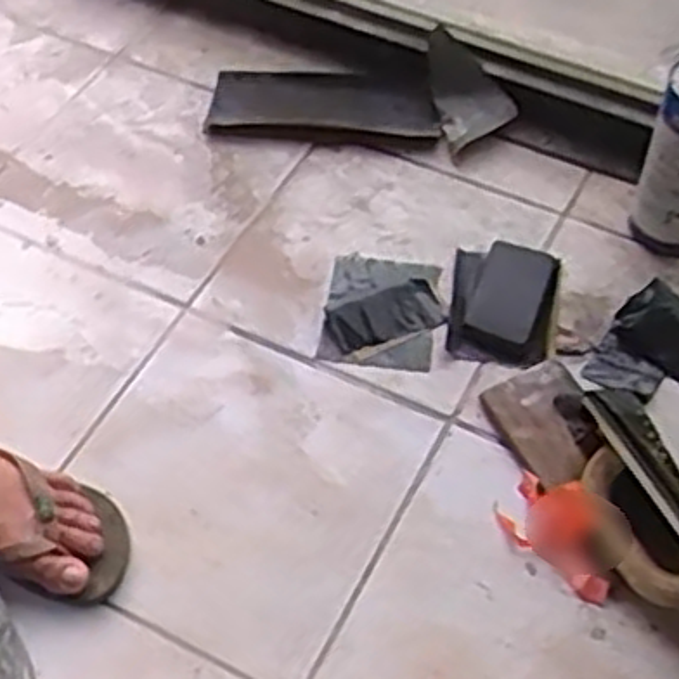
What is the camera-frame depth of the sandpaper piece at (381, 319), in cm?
112.2
